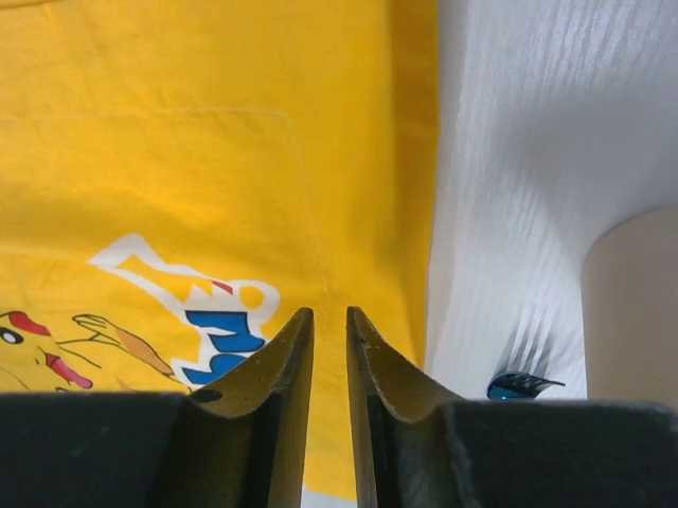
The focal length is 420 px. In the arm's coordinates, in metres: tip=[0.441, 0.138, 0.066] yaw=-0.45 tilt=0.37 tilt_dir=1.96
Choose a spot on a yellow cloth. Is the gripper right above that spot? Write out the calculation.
Yellow cloth: at (210, 158)
Where the gripper would land: (356, 248)
Gap right in the picture ≈ -0.064 m
Gap up in the picture ≈ 0.034 m
Picture right, in the arm's axes = (cos(yaw), sin(yaw)) = (cos(-0.45), sin(-0.45)) = (0.900, -0.435)
Picture up, in the arm's axes = (-sin(yaw), cos(yaw)) = (0.435, 0.900)
Move = gap right × picture right + gap up × picture up = -0.064 × (0.900, -0.435) + 0.034 × (0.435, 0.900) = (-0.043, 0.058) m
New position = tip + move = (0.441, 0.138) + (-0.043, 0.058) = (0.398, 0.196) m
Distance to move = √((-0.043)² + 0.058²) = 0.072 m
Lined up (within 0.02 m)? 0.072 ≥ 0.02, so no
